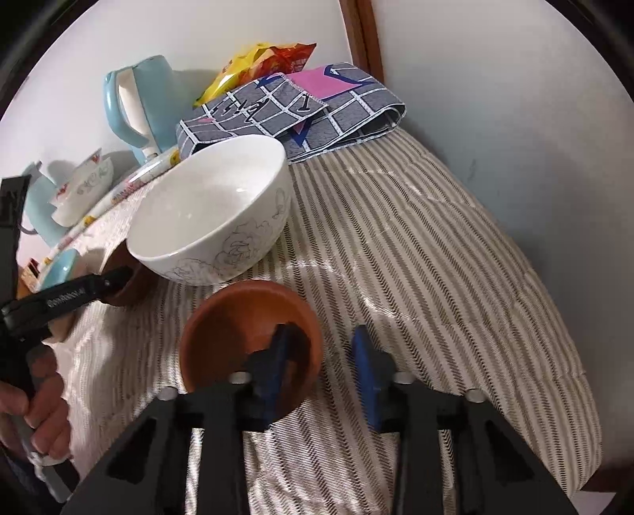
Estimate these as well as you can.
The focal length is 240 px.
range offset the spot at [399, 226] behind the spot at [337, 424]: 6.1 cm
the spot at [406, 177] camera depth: 19.2 cm
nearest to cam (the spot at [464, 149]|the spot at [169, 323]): The spot at [169, 323]
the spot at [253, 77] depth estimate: 25.8 cm
